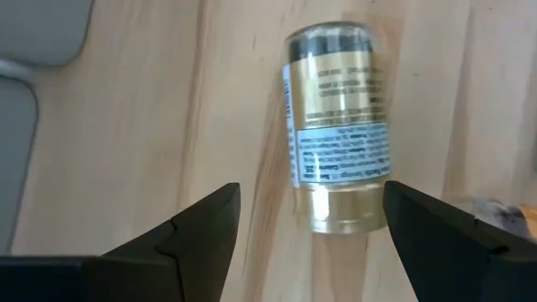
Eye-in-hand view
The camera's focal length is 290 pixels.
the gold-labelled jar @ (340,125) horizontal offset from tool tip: right: 17 millimetres
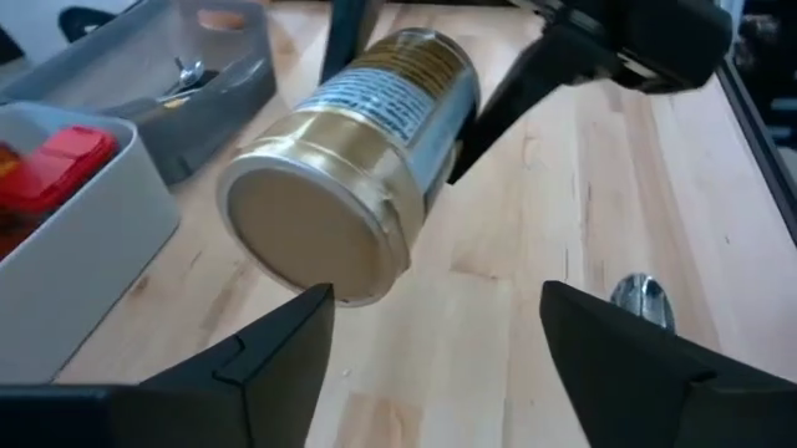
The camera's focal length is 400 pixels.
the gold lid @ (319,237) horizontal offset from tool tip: left: 33 millimetres
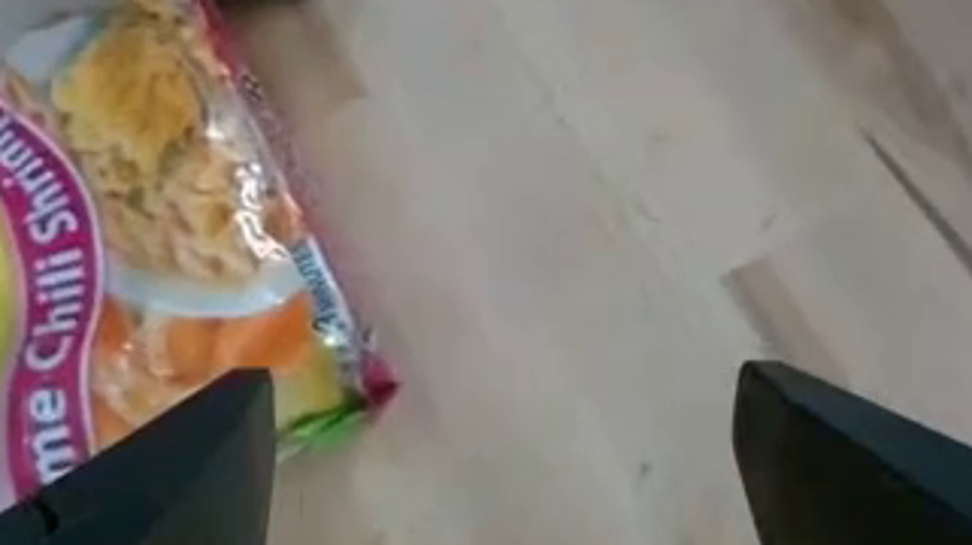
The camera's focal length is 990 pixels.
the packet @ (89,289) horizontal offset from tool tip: left: 76 millimetres
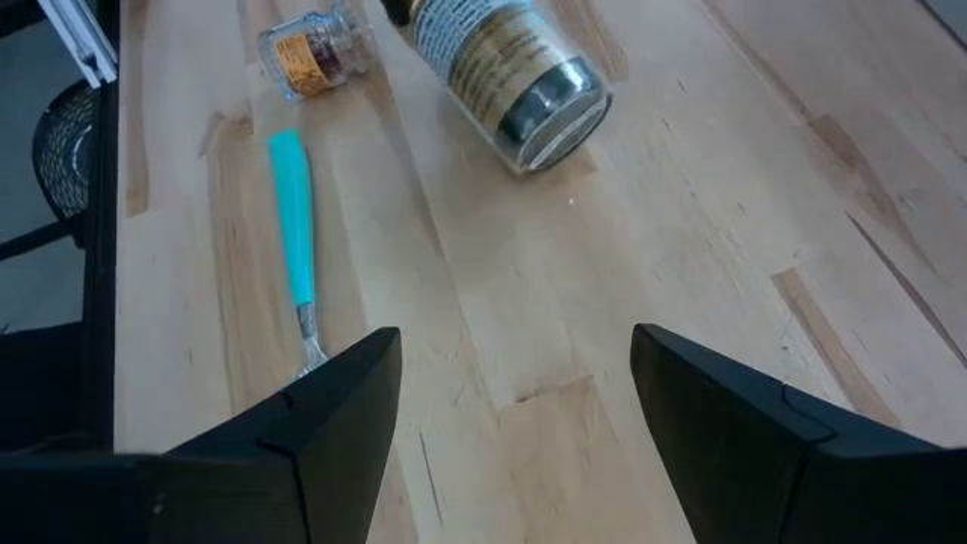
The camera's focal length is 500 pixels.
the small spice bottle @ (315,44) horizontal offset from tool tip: left: 104 millimetres
